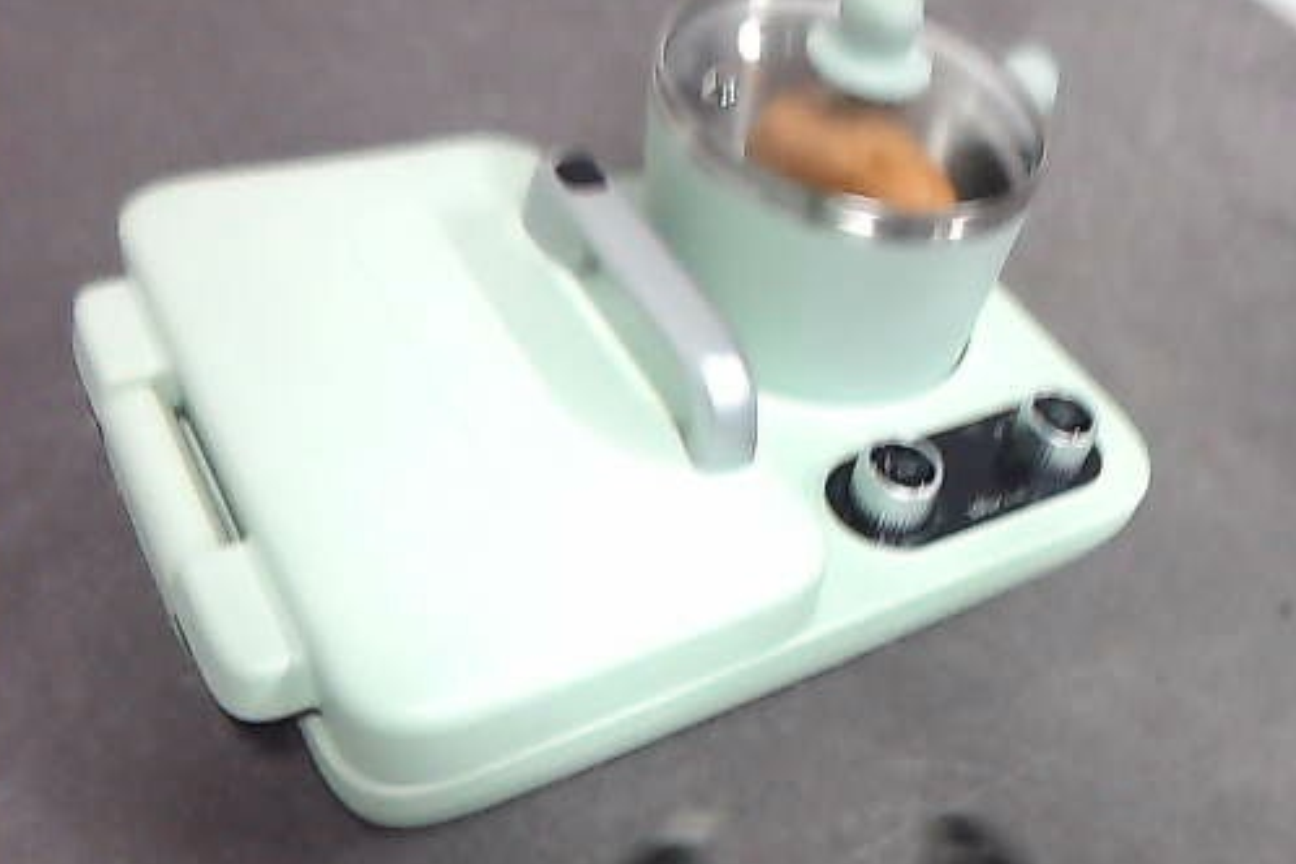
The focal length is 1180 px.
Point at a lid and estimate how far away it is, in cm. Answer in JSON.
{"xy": [862, 115], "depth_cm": 45.0}
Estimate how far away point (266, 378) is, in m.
0.385
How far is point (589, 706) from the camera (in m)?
0.359
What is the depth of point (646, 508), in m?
0.385
